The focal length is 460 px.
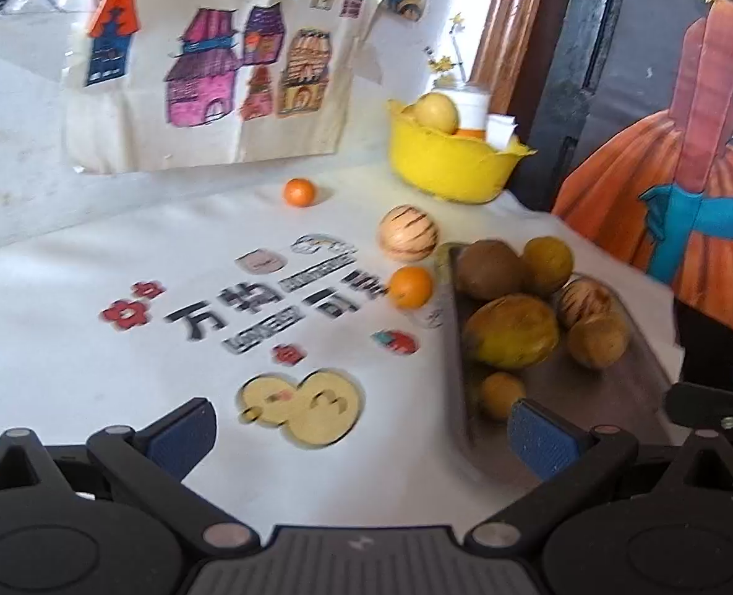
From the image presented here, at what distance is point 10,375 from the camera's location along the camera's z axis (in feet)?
0.612

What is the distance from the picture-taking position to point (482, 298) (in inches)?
14.96

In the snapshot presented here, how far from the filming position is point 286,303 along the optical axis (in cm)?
31.6

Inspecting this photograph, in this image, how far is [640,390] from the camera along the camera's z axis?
320mm

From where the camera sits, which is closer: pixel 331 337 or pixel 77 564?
pixel 77 564

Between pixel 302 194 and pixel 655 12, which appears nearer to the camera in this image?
pixel 302 194

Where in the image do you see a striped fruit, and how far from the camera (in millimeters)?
[409, 232], 393 millimeters

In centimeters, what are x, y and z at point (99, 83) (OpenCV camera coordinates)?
(-20.5, -16.4, 28.2)

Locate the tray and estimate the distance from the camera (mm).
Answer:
[574,395], 304 mm

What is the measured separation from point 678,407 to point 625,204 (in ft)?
2.578

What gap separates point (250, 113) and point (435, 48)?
35.0cm

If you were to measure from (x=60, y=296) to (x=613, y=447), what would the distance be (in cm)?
30.1

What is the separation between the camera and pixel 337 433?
0.751ft

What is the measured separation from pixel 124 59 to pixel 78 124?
0.207ft

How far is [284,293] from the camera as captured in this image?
1.074 ft

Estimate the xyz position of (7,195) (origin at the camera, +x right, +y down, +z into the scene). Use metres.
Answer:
(-0.269, -0.076, 0.260)

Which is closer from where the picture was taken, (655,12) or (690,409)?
(690,409)

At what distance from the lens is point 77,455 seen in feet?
0.264

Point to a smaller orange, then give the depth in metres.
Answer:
(299, 192), 0.460 metres

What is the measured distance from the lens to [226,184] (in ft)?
1.478
